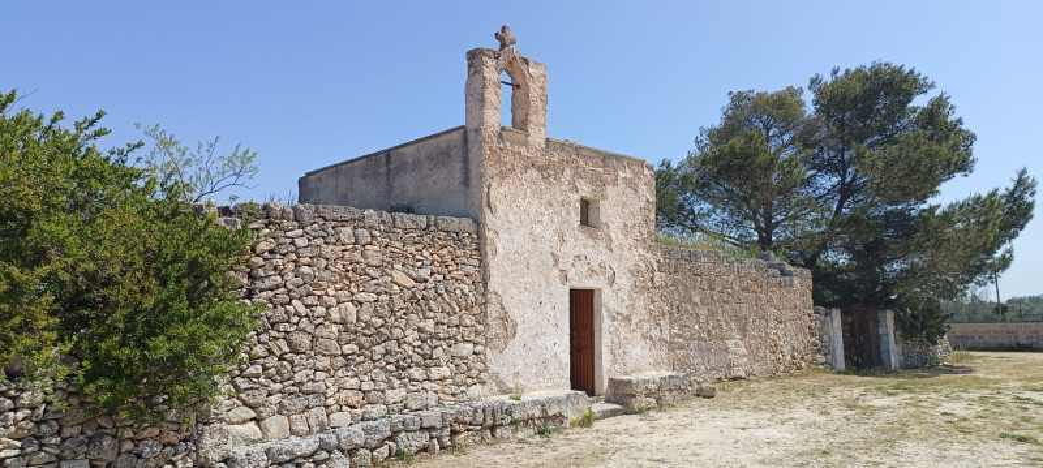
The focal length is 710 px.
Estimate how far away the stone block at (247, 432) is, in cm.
667.2
